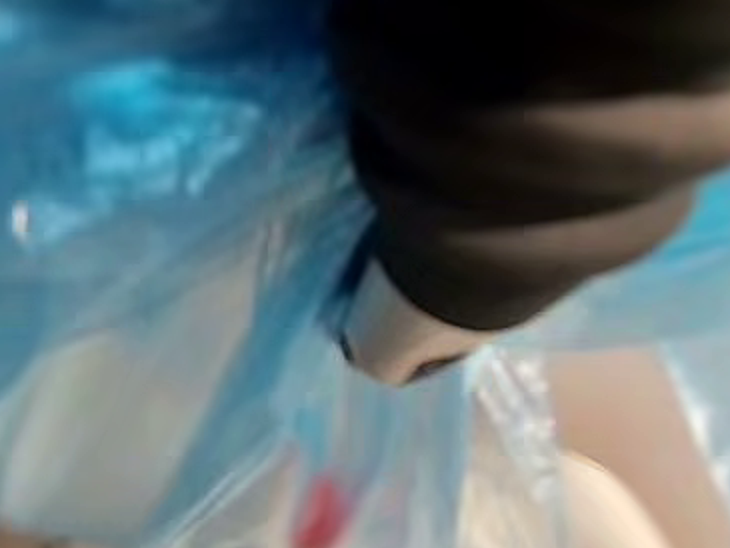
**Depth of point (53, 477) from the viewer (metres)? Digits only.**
0.177

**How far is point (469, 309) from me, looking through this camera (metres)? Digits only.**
0.073

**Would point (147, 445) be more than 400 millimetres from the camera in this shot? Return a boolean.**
False

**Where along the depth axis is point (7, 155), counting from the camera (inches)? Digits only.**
3.4

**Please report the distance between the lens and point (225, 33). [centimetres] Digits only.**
6.8

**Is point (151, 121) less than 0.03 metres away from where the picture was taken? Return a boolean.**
False

